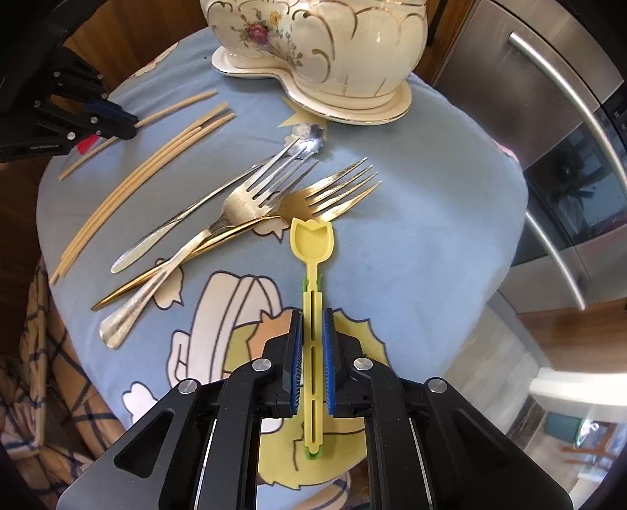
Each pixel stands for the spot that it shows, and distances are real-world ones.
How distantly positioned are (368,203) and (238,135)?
0.105 m

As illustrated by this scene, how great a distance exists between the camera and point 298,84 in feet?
0.448

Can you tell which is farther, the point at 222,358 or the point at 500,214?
the point at 500,214

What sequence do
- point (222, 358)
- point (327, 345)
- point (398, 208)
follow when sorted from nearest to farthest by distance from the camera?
point (327, 345), point (222, 358), point (398, 208)

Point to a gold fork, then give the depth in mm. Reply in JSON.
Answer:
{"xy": [330, 192], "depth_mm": 145}

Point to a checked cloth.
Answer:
(46, 352)

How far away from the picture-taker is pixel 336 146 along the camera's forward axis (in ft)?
0.505

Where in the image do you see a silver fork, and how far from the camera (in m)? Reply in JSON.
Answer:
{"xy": [235, 204], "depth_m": 0.133}

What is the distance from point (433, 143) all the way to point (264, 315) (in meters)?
0.174

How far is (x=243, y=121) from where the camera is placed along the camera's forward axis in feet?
0.514

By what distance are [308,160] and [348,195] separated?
1.44 inches

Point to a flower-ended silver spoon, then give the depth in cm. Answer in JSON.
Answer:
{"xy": [305, 134], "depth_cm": 14.8}

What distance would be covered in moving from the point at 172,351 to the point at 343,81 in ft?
0.620

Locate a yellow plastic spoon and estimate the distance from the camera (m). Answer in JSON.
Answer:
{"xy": [311, 243], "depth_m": 0.135}

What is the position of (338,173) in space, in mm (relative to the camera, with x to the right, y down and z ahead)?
(16, -56, 149)

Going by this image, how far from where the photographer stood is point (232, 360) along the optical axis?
0.398 feet

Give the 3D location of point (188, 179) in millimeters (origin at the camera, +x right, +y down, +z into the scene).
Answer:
(-86, -54, 143)

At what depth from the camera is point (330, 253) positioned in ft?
0.435

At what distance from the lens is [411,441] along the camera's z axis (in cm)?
4.4

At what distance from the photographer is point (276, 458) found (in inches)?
4.25

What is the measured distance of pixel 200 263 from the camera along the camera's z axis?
0.132 metres

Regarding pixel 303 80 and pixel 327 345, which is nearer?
pixel 327 345
